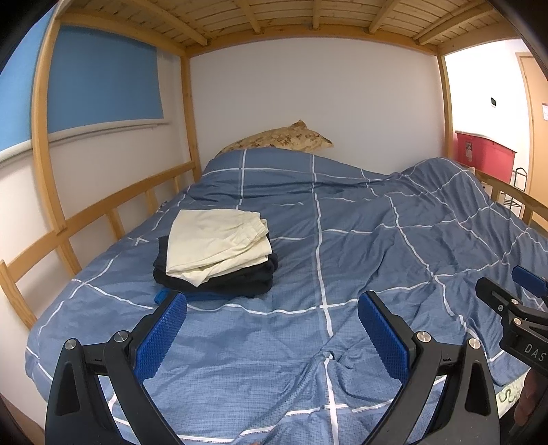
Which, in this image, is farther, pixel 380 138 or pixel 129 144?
pixel 380 138

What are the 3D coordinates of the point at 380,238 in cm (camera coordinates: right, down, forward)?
(34.4, 1.8, 60.3)

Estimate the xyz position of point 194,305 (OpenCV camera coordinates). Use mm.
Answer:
(-165, 156, 413)

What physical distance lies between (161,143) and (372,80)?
145.5 centimetres

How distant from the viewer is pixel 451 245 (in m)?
0.504

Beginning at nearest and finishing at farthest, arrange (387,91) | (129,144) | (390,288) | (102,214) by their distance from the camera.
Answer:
(390,288) → (102,214) → (129,144) → (387,91)

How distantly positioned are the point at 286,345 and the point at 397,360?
30.2cm

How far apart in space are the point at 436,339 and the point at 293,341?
276mm

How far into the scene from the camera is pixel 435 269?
438 mm

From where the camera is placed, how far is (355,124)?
46.27 inches

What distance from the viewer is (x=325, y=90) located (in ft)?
3.655

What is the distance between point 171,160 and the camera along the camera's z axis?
126.0 centimetres

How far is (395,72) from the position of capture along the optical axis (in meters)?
0.949

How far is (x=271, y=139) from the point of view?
3.322ft

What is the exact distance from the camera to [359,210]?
711 mm

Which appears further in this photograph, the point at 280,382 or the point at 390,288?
the point at 390,288

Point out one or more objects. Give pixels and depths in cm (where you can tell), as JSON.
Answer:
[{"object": "tan patterned pillow", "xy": [281, 139], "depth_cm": 100.7}, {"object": "wooden bunk bed", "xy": [113, 192]}, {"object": "dark folded garment", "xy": [240, 279], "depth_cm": 40.0}]

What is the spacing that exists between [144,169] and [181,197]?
0.993 feet
